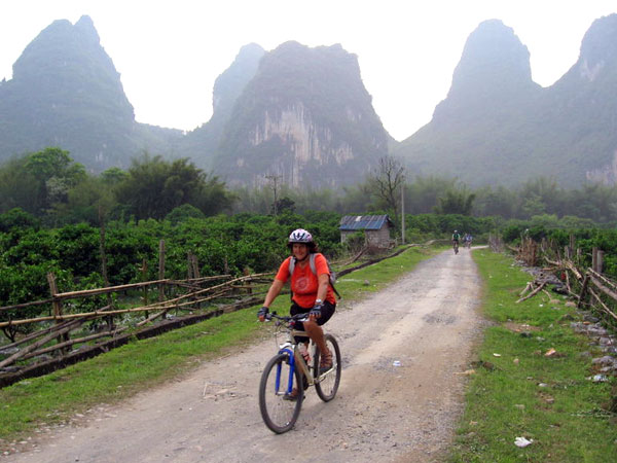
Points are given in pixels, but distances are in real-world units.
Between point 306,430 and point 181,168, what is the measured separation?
194 feet

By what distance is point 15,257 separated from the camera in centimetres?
1513

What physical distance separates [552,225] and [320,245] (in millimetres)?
61089

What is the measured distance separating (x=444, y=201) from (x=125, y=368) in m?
76.3

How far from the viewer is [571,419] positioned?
16.6 ft

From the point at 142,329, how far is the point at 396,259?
69.2ft

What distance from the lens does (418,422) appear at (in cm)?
495

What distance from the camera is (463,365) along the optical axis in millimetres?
7074

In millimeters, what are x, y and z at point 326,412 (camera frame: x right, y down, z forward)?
(205, 2060, 5234)

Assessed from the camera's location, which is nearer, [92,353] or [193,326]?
[92,353]

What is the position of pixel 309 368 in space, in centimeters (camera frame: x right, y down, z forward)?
(1, 151, 505)

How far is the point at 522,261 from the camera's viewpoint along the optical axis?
25547 mm

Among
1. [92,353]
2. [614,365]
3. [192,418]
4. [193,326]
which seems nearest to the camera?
[192,418]

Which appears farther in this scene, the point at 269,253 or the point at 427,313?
the point at 269,253

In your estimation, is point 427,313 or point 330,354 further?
point 427,313

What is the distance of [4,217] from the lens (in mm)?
34656

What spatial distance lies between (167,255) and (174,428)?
44.7 ft

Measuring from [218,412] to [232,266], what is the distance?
41.9ft

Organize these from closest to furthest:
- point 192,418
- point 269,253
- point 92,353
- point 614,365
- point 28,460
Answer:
1. point 28,460
2. point 192,418
3. point 614,365
4. point 92,353
5. point 269,253

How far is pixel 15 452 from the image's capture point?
4.24 metres

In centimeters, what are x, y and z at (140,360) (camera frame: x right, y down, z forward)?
(-270, 207, 736)

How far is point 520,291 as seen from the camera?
599 inches

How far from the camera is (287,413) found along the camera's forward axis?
4.76 meters
